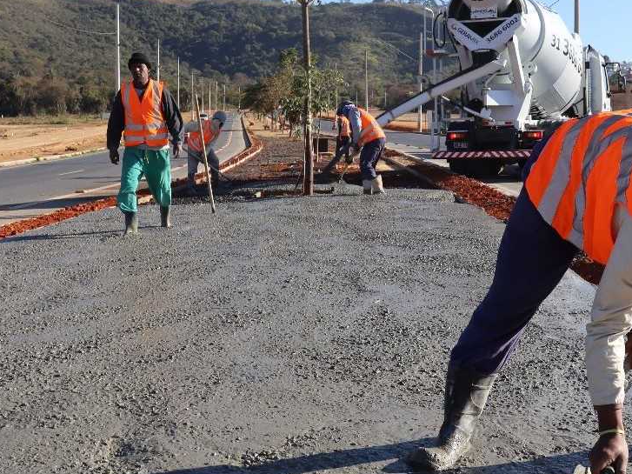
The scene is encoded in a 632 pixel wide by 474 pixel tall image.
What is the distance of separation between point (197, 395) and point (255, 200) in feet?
28.6

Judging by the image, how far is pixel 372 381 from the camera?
13.8 feet

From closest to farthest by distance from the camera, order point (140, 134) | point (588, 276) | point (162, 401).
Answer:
point (162, 401), point (588, 276), point (140, 134)

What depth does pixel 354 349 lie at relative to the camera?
187 inches

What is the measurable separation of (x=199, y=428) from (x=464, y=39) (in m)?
13.3

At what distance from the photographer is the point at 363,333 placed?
5.06 m

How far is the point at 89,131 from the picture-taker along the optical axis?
52851 mm

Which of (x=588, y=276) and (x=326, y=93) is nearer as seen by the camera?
(x=588, y=276)

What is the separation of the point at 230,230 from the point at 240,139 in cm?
3495

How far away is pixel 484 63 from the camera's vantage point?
15944 mm

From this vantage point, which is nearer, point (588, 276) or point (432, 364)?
point (432, 364)

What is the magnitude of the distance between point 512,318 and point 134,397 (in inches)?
69.5

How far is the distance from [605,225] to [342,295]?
11.8 ft

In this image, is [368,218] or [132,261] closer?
[132,261]

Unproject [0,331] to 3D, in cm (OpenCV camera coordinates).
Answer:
(-181, 54, 507)

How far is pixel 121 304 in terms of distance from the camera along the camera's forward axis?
5.80 meters

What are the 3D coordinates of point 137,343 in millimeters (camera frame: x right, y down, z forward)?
(-975, 585, 4848)

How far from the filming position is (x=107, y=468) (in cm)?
317

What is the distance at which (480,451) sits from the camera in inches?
132

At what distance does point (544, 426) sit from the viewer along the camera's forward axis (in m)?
3.61

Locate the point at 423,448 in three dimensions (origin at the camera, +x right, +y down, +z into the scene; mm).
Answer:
(390, 764, 3215)

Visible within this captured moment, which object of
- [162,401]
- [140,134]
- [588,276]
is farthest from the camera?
[140,134]

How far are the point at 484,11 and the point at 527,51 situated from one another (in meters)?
1.11
